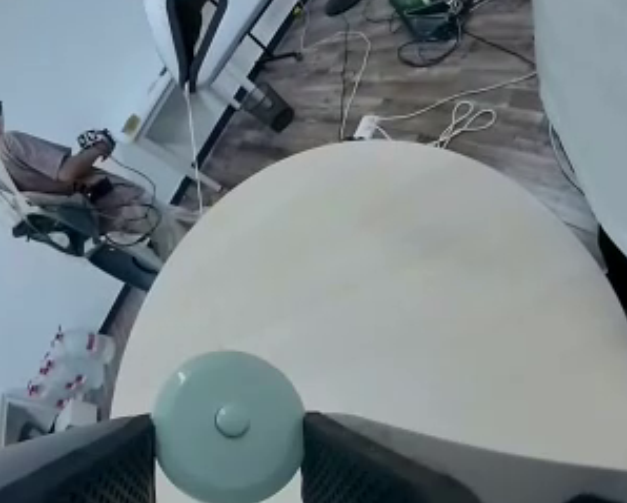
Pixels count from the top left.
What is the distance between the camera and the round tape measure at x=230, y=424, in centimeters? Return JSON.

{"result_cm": 7.9}

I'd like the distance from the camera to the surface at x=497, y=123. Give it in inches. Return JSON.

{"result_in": 49.5}

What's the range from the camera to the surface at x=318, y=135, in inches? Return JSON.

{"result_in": 75.7}

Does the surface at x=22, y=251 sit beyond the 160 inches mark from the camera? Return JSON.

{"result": false}

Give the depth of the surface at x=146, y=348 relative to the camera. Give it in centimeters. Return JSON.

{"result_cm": 70.6}

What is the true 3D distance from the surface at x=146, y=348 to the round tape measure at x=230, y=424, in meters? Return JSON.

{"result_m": 0.767}

